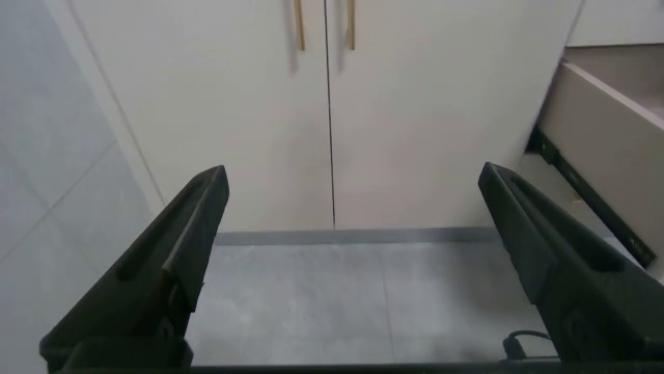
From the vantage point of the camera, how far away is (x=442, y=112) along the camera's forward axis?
655 mm

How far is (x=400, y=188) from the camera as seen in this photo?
78.7 centimetres

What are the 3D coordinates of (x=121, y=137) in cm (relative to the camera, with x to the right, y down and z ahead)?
(-42.6, -11.1, 67.4)

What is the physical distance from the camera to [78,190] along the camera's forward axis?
0.575m

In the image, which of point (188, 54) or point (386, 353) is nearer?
point (188, 54)

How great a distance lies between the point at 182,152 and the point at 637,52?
0.886m

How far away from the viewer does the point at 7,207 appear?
448 millimetres

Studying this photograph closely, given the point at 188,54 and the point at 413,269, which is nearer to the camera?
the point at 188,54

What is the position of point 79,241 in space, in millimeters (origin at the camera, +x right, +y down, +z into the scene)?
(-437, 85, 572)

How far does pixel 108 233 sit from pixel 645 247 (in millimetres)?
885

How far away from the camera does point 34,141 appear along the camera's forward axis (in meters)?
0.491

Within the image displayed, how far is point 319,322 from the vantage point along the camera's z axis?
2.638ft

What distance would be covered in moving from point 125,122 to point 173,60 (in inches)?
6.89

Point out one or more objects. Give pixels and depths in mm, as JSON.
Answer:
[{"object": "shut cabinet doors", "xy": [436, 104], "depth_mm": 643}, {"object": "floor tiles", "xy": [342, 301], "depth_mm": 844}]

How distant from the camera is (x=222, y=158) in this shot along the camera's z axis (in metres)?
0.718

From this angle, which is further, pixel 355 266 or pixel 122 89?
pixel 355 266

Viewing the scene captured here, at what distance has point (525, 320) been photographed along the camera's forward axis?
0.788 m

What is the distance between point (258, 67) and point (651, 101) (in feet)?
2.508
